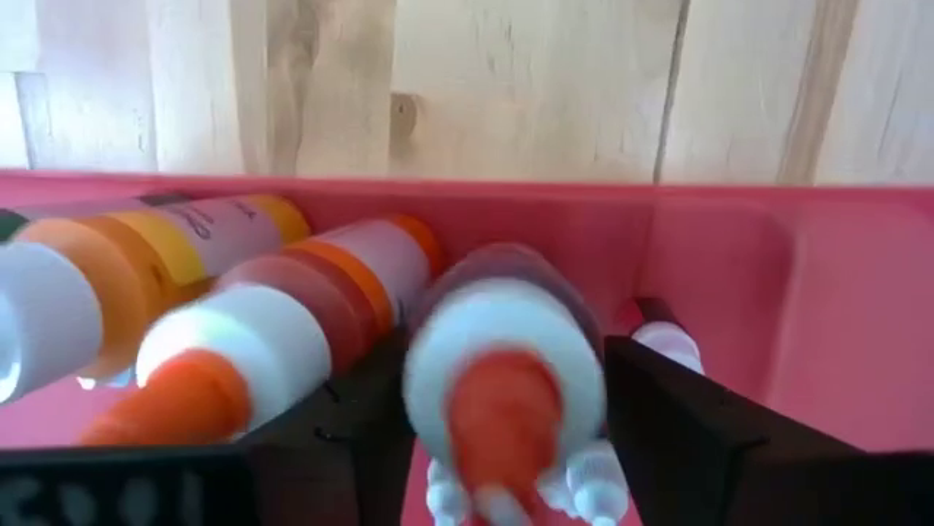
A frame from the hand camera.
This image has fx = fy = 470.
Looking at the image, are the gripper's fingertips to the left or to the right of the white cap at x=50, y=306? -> right
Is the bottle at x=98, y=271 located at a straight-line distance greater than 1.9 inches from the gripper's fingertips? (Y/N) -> Y
